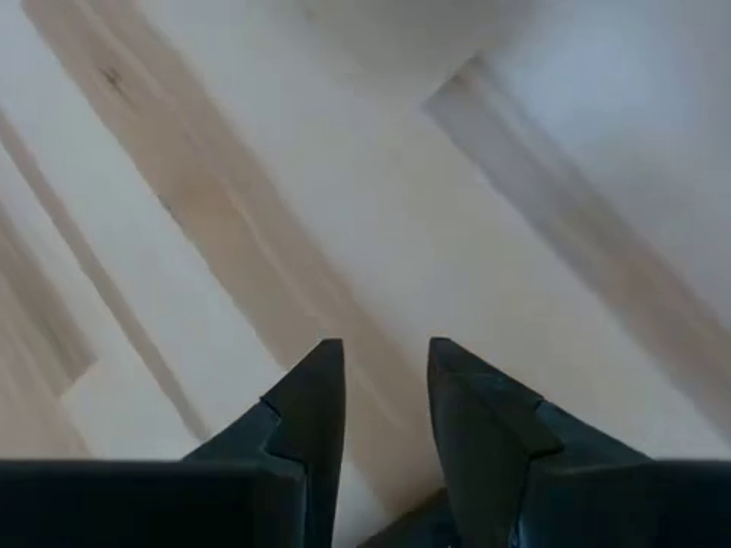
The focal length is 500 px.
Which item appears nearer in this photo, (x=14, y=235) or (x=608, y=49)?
(x=608, y=49)

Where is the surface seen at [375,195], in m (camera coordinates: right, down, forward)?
(0.003, -0.025, 0.159)

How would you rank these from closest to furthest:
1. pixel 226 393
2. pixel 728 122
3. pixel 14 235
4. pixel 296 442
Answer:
pixel 296 442, pixel 728 122, pixel 226 393, pixel 14 235

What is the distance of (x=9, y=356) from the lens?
19.7cm

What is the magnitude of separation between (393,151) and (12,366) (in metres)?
0.179

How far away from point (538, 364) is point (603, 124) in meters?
0.070

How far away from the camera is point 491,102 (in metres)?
0.150

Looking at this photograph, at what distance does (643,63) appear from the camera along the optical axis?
0.140 metres

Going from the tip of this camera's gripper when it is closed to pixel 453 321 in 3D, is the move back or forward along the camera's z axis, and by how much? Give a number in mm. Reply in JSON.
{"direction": "forward", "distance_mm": 43}

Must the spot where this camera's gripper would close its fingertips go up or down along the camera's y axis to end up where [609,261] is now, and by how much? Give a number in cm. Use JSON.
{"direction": "up", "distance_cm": 2.3}

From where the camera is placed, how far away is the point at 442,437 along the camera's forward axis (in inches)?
3.69

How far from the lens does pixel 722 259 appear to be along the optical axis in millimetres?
136

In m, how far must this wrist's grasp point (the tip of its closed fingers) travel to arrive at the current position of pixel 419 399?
0.051

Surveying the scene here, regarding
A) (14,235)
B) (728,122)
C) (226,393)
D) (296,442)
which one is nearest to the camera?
(296,442)

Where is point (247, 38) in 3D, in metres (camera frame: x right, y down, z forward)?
(-0.041, -0.082, 0.170)

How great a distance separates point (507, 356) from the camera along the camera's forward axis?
149mm

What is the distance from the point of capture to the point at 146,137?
18.0 cm

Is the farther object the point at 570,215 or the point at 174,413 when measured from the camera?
the point at 174,413

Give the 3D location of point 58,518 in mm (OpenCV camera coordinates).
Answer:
(-22, 18, 34)

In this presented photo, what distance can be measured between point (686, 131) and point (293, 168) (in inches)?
4.46

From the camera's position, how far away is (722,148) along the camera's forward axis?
136 millimetres

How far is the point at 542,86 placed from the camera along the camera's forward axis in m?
0.147

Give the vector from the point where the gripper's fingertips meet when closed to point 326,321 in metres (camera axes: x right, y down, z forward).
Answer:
(-0.016, -0.004, 0.053)

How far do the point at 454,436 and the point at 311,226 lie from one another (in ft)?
0.313

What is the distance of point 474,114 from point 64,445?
0.197 meters

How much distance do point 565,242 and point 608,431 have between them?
5.4 cm

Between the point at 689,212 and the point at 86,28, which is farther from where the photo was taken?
the point at 86,28
